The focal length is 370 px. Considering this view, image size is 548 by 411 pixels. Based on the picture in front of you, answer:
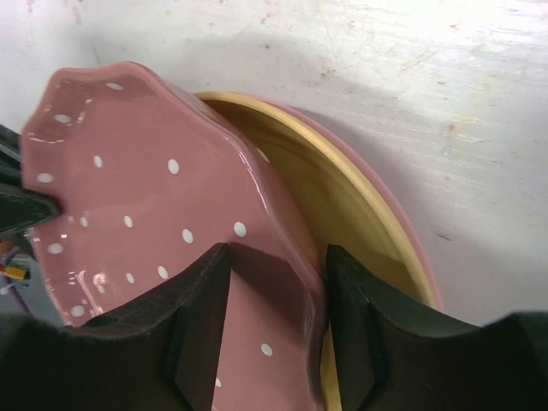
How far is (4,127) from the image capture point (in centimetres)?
35.9

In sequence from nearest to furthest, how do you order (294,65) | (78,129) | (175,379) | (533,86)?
1. (175,379)
2. (533,86)
3. (294,65)
4. (78,129)

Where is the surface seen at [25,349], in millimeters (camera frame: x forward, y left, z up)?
(35, 23, -14)

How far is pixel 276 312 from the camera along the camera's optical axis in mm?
141

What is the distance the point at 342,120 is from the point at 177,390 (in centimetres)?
12.0

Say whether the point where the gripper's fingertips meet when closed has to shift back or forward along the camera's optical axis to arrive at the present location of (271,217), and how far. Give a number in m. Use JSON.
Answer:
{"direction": "back", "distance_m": 0.027}

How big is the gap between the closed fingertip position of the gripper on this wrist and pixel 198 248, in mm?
35

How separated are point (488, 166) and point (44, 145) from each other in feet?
0.683

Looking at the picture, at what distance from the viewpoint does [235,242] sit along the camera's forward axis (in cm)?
14.4

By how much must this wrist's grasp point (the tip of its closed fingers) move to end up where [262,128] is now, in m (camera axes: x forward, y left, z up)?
(0.010, 0.006, 0.051)

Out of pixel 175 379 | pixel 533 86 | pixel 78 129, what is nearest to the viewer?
pixel 175 379

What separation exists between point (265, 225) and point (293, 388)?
6.8cm

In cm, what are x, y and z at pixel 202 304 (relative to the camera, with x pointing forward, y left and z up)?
(9.5, 1.8, -2.5)

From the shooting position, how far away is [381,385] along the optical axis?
6.6 centimetres

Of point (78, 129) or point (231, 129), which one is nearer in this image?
point (231, 129)

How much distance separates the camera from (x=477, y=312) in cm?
14.2

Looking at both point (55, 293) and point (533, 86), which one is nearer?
point (533, 86)

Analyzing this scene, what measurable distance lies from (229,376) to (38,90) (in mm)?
274

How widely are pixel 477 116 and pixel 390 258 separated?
0.059 meters

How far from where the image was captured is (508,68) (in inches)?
4.64

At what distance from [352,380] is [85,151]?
0.551 feet

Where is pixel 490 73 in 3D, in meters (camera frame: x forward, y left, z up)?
(0.121, -0.072, 0.044)

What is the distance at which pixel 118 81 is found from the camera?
0.483 feet

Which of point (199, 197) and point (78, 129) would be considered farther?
point (78, 129)

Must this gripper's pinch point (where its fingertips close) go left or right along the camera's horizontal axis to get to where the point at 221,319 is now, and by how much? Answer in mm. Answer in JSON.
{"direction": "left", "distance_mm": 19}

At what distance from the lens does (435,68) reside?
0.130 meters

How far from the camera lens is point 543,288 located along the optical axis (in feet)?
0.417
